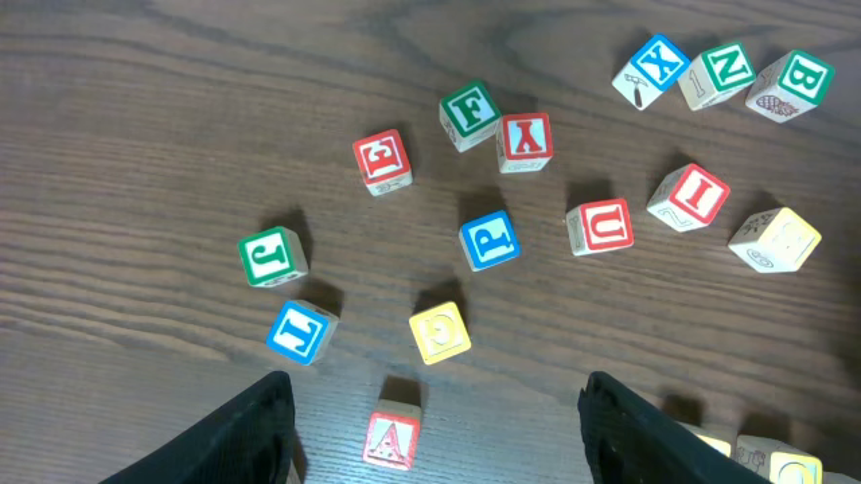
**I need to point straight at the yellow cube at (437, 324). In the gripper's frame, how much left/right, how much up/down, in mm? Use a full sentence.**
The in-plane displacement from the gripper axis to the yellow cube at (437, 324) amounts to 3 millimetres to the right and 87 millimetres down.

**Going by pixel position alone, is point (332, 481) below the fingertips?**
Yes.

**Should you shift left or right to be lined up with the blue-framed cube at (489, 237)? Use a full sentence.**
Aligning the TCP with the blue-framed cube at (489, 237) requires a shift to the right.

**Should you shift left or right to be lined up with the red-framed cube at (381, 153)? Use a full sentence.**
Aligning the TCP with the red-framed cube at (381, 153) requires a shift to the left.

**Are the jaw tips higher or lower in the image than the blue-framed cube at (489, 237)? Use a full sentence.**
In the image, the jaw tips appear lower than the blue-framed cube at (489, 237).

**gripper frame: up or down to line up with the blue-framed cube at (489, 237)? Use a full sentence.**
In the gripper frame, the vertical direction toward the blue-framed cube at (489, 237) is down.

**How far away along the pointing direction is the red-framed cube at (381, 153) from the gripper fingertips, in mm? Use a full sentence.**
Ignoring sideways offset, the red-framed cube at (381, 153) is ahead of the fingertips along the gripper's axis by 201 millimetres.

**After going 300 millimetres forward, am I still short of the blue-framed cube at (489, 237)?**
No

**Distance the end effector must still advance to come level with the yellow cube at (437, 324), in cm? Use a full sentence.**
The remaining forward travel before the fingers are even with the yellow cube at (437, 324) is 14.4 centimetres.

